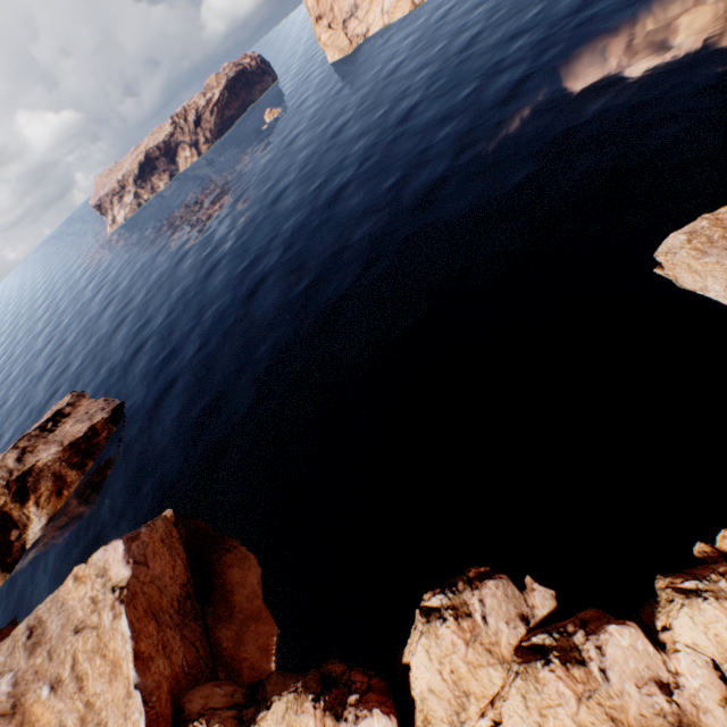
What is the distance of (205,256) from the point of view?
76562 mm

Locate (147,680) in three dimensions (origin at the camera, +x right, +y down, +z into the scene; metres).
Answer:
(-12.52, 18.37, 21.03)

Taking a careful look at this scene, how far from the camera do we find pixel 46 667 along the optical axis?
2466 centimetres

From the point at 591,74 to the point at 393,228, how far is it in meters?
28.2

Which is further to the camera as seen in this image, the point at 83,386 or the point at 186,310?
the point at 83,386

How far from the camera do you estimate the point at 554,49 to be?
49.5m

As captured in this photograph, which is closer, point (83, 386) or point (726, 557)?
point (726, 557)

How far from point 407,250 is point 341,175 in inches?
1213

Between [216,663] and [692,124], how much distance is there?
186 ft

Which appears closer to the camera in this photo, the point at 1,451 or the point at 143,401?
the point at 143,401

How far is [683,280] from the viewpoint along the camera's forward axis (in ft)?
77.7

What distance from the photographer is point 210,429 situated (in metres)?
41.6

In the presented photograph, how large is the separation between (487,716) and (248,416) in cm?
3104

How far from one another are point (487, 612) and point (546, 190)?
117ft

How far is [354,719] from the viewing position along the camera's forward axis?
17.6 meters

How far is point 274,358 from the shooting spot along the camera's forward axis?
42969 mm

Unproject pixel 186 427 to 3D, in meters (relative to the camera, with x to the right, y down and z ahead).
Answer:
(-21.53, 7.82, 44.31)

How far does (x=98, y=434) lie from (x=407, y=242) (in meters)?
50.9

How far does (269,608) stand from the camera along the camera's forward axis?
2608 centimetres

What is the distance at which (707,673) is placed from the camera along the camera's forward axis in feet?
44.8

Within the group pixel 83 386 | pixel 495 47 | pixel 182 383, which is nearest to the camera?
pixel 182 383

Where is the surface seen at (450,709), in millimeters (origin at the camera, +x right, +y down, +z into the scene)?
(4184, 16652, 17500)

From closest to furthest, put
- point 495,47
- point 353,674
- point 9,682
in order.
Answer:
point 353,674 → point 9,682 → point 495,47
